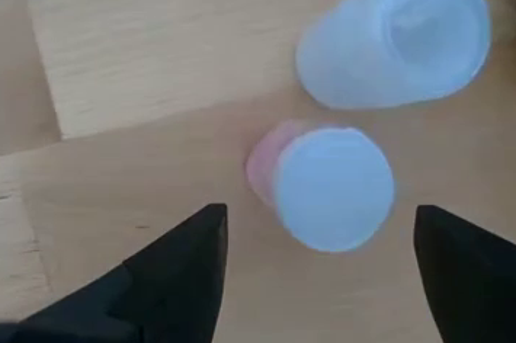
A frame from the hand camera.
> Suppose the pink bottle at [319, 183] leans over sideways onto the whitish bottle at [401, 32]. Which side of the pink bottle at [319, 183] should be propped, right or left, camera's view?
right
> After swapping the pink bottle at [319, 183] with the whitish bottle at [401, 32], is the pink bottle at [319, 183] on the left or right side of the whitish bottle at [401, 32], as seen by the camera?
right
